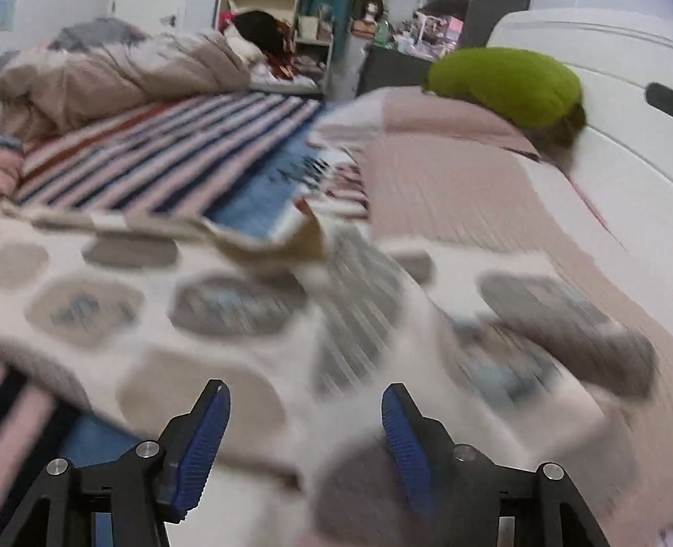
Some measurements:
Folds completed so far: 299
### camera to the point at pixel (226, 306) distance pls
0.243 m

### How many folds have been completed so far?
299 folds

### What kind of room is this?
It looks like a bedroom.

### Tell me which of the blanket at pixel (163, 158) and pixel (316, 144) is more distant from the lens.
pixel (316, 144)

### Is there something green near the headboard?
Yes, there is.

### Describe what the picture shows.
A two-fingered gripper is held over a bed covered with a spotted cloth, striped bedding and pillows, with cluttered furniture in the background.

